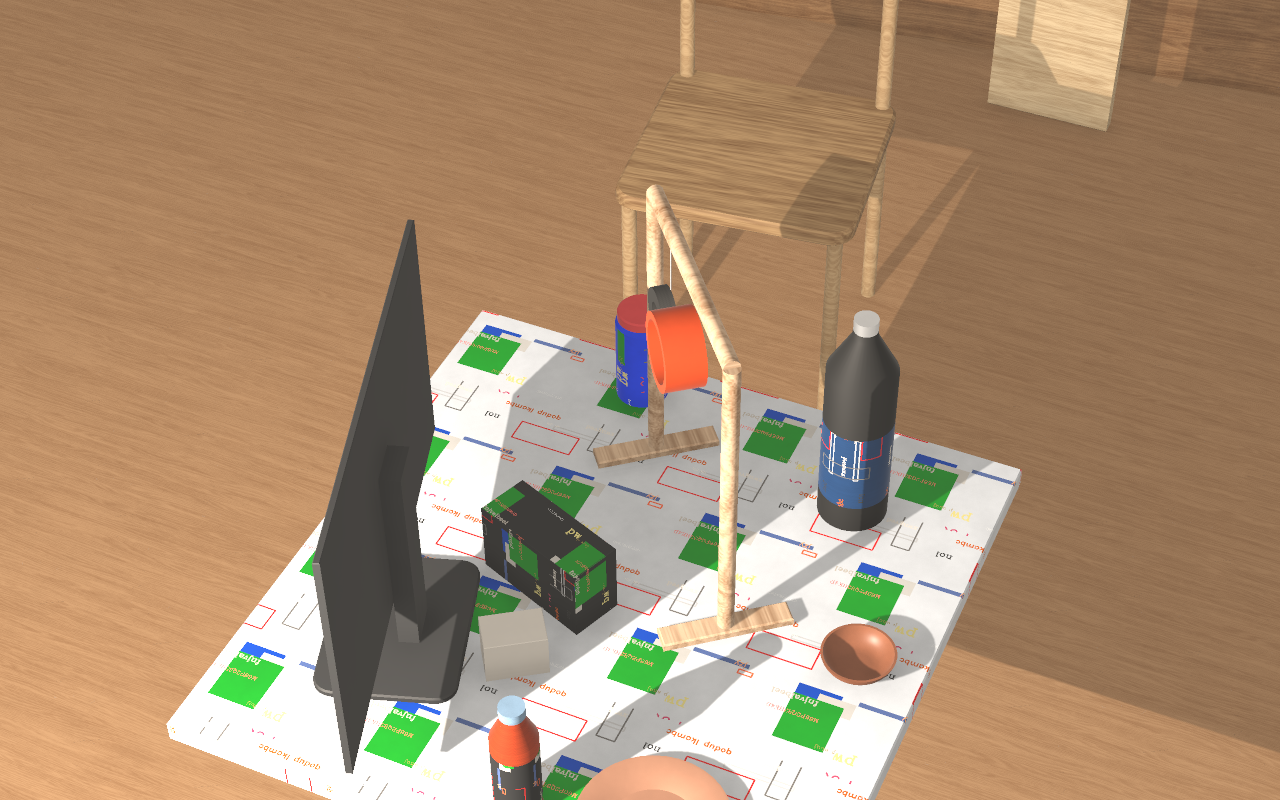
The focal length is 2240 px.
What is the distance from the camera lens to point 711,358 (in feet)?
14.32

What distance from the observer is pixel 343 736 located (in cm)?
237.4

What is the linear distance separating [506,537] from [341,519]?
16.15 inches

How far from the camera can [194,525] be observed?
4.05 metres

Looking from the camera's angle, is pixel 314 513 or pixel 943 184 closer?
pixel 314 513

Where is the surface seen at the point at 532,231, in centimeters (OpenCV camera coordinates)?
(-22.4, -35.0, 465.8)

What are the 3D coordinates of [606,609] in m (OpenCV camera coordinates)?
(-0.040, 0.250, 2.674)

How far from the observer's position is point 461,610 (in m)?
2.67

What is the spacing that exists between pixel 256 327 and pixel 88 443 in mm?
427

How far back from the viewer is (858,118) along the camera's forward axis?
163.83 inches

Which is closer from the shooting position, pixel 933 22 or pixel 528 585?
pixel 528 585

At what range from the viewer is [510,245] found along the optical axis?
462.5 centimetres

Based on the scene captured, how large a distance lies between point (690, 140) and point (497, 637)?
1.73m

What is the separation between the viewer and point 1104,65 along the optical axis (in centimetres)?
478.0

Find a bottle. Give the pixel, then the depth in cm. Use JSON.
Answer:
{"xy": [858, 428], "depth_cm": 265.2}

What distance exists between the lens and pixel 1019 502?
407.5 centimetres

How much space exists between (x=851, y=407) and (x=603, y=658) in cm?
41.4

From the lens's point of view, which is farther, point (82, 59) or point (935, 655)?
point (82, 59)
